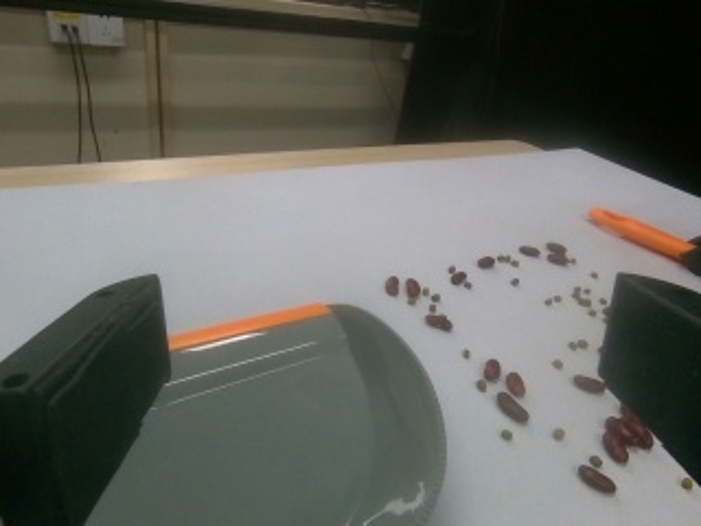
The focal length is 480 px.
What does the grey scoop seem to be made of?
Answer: Plastic
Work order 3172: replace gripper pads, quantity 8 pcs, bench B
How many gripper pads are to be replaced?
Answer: 8 pcs
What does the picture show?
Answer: A gripper's dark fingers over a white tabletop with a grey and orange dustpan-like object, scattered dark red beans and small greenish ones, and an orange handle at the right.
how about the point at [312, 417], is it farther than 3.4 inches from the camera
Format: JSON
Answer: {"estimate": true}
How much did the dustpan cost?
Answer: The photo doesn't show what it cost, so I can't tell.
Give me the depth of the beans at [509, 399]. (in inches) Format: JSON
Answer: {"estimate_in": 9.1}
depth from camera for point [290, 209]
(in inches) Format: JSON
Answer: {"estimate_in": 15.1}
